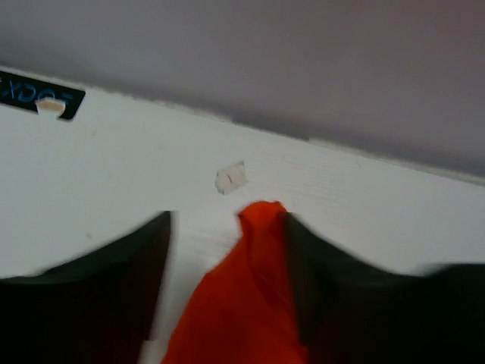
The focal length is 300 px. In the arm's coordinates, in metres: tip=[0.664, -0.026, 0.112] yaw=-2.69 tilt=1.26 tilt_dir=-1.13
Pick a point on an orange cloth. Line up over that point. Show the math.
Orange cloth: at (242, 303)
Going straight down, the gripper lands at: (224, 248)
Gap right in the image ≈ 0.013 m
Gap up in the image ≈ -0.041 m
Image right, in the arm's axes = (cos(yaw), sin(yaw)) = (cos(-2.69), sin(-2.69)) = (-0.900, -0.436)
Image up, in the arm's axes = (-sin(yaw), cos(yaw)) = (0.436, -0.900)
Move = gap right · image right + gap up · image up = 0.013 · (-0.900, -0.436) + (-0.041) · (0.436, -0.900) = (-0.030, 0.031) m
New position = tip + move = (0.664, -0.026) + (-0.030, 0.031) = (0.634, 0.005) m
Length of the move = √((-0.030)² + 0.031²) = 0.043 m
Lined up before moving (within 0.02 m)? 0.043 ≥ 0.02, so no
